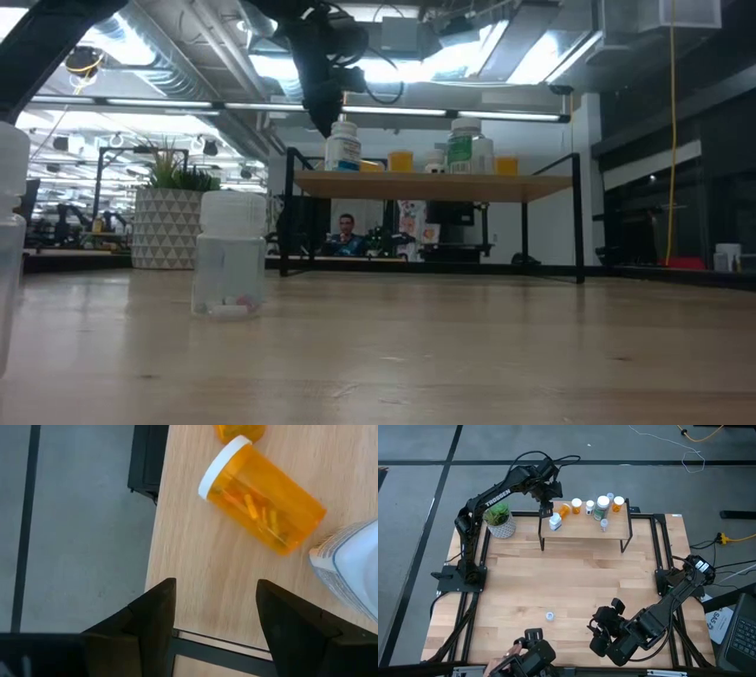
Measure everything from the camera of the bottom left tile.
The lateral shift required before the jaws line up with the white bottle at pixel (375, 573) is 5.6 cm right.
